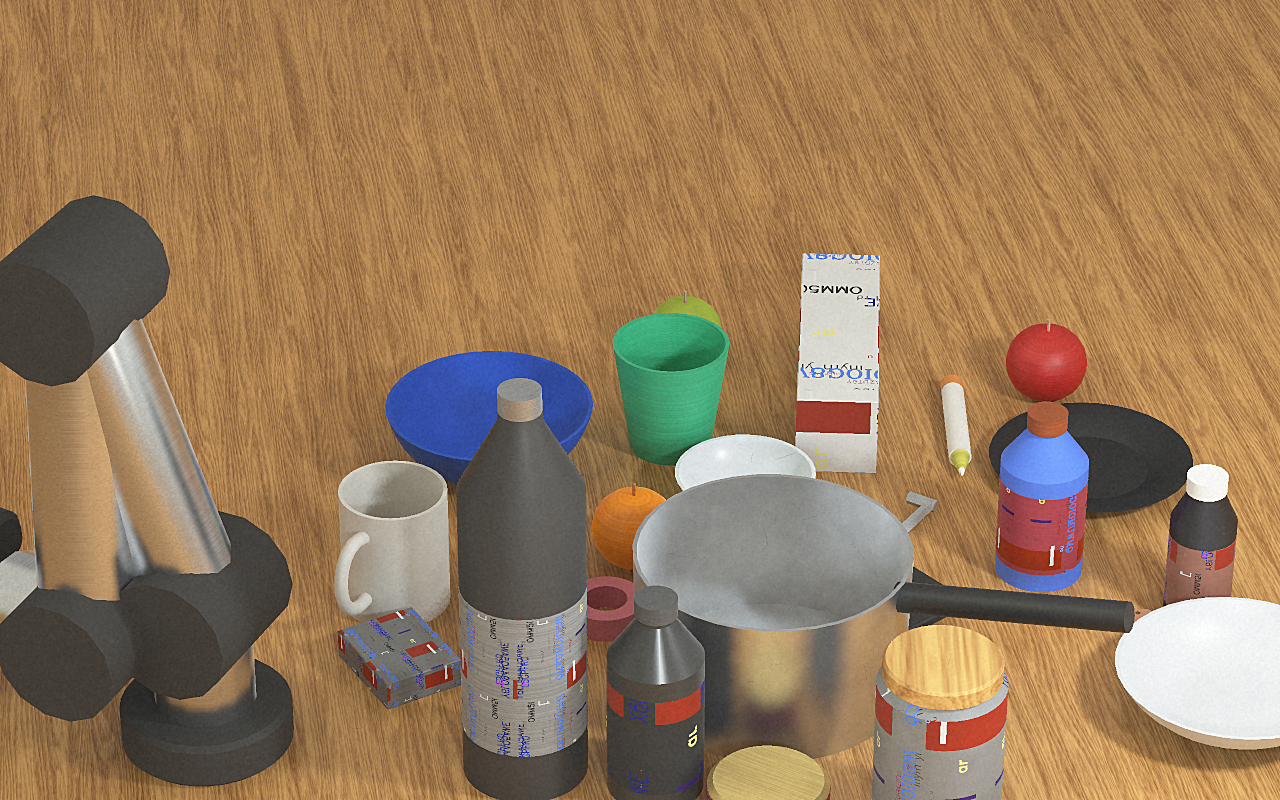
Prompt: Camera-to-box at 399,658 range? [feet] A rough figure will do. Reply in plain English.
Response: Looks like 10 feet.

Prompt: I'd like to know which is nearer the camera: the pot at 802,580 or the spot at pixel 930,247. Reply in plain English.
Response: The pot at 802,580, I think.

Prompt: How far from the mug at 393,541 is the pot at 802,580? [feet] A rough figure will do. Reply in plain English.
Response: The distance is about 1 foot.

Prompt: I'd like the distance from the camera to the spot at pixel 1267,616. [feet] A rough figure will do. Reply in plain English.
Response: The depth is 10 feet.

Prompt: How far does the camera sit from the spot at pixel 494,638? [feet] A rough figure will do. Reply in plain English.
Response: The camera is 9 feet from the spot at pixel 494,638.

Prompt: From this vantage point, how far off is the mug at 393,541? [feet] A rough figure will do. Reply in plain English.
Response: The mug at 393,541 sits about 10 feet away.

